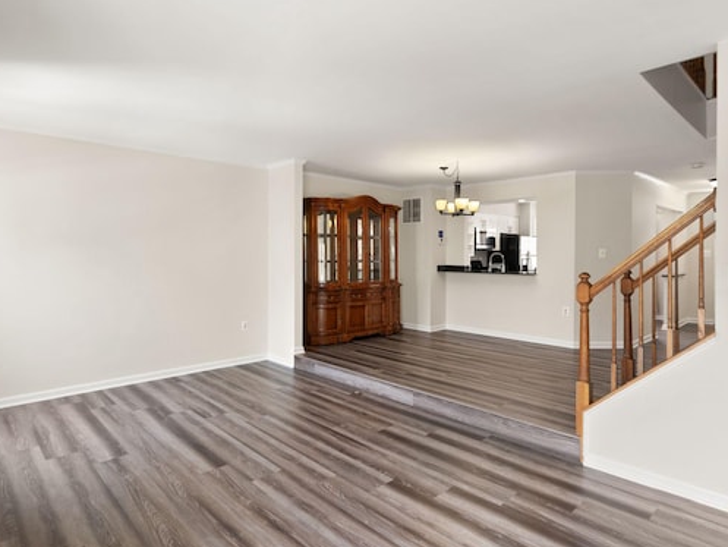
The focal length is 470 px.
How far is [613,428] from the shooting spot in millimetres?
3022

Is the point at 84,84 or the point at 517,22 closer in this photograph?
the point at 517,22

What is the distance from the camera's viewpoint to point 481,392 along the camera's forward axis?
4237mm

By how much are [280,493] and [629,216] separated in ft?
18.9

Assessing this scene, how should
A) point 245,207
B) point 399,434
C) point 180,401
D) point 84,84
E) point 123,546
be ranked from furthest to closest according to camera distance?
1. point 245,207
2. point 180,401
3. point 399,434
4. point 84,84
5. point 123,546

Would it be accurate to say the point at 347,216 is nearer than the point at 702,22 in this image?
No

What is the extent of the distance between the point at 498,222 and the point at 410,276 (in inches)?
112

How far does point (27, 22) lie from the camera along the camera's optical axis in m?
2.24

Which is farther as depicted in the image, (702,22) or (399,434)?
(399,434)

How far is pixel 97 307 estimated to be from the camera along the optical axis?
15.4ft

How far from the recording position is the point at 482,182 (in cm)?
719

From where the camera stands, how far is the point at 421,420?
3.97 metres

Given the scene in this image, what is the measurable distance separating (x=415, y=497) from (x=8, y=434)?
10.3 ft

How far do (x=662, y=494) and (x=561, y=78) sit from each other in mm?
2575

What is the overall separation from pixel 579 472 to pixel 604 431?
31 cm

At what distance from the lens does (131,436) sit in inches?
141

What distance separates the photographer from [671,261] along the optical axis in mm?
2934

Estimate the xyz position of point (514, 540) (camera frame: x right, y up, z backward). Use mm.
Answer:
(733, -1295, -2336)

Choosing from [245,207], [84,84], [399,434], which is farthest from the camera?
[245,207]

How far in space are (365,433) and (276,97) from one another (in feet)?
8.59

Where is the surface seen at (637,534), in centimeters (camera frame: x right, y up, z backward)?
(136, -129, -240)

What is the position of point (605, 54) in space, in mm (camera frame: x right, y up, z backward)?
(1376, 1246, -2661)

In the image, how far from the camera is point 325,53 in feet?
8.57
